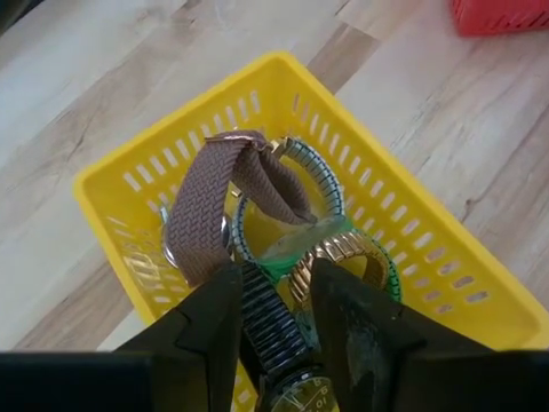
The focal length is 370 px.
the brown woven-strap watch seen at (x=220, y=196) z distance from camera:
130 millimeters
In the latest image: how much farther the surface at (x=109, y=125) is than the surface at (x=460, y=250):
89 millimeters
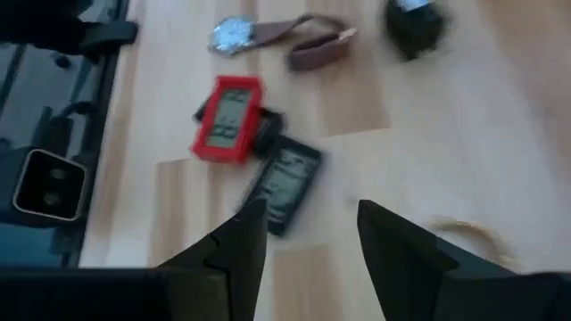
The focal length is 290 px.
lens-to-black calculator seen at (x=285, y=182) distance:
185 millimeters
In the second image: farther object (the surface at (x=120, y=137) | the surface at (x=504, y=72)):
the surface at (x=120, y=137)
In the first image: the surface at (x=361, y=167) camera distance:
161 millimeters
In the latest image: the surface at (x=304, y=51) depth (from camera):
213 millimeters
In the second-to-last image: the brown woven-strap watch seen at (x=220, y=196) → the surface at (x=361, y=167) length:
65 millimeters
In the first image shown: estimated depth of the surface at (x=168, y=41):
250 millimeters
